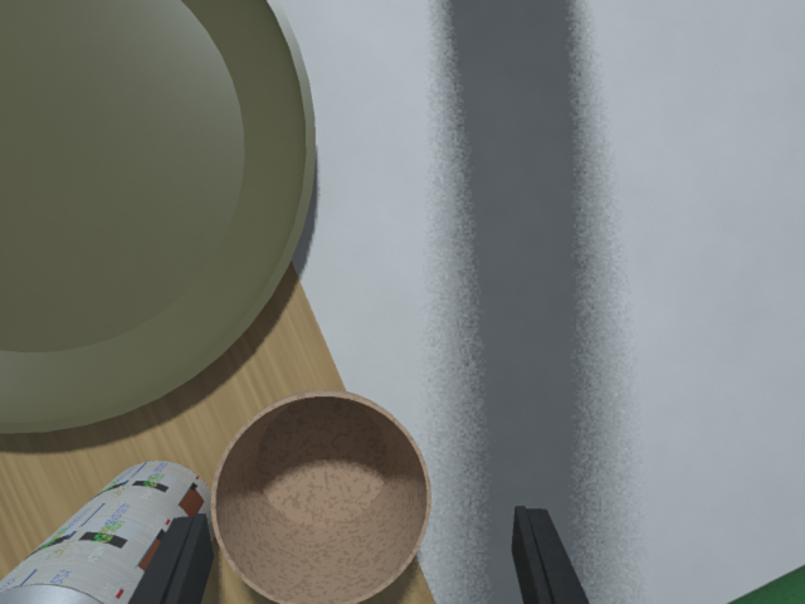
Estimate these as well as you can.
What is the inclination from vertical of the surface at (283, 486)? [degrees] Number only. 90
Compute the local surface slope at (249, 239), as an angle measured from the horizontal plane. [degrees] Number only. 24
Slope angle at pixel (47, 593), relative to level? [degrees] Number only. 45
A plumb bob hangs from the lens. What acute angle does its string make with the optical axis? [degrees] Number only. 7
